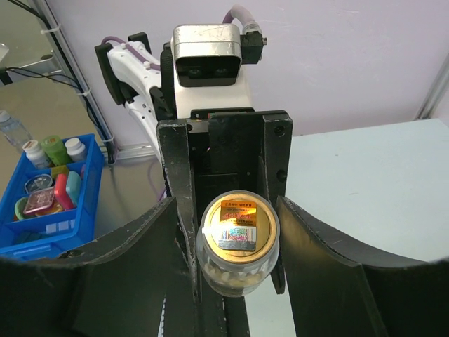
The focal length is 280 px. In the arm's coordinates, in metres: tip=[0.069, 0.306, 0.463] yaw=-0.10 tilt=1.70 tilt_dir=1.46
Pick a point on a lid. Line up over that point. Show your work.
Lid: at (240, 228)
Going straight down, the gripper lands at: (225, 201)
Gap right in the image ≈ 0.008 m
Gap up in the image ≈ -0.016 m
Image right, in the arm's axes = (cos(yaw), sin(yaw)) = (cos(-0.10), sin(-0.10)) = (0.995, -0.100)
Image up, in the arm's axes = (-sin(yaw), cos(yaw)) = (0.100, 0.995)
Move = gap right × image right + gap up × image up = 0.008 × (0.995, -0.100) + (-0.016) × (0.100, 0.995) = (0.006, -0.017) m
Goal = tip + move = (0.069, 0.306) + (0.006, -0.017) = (0.075, 0.289) m
Length of the move = √(0.006² + (-0.017)²) = 0.018 m
Lined up already (within 0.02 m)? 0.018 < 0.02, so yes
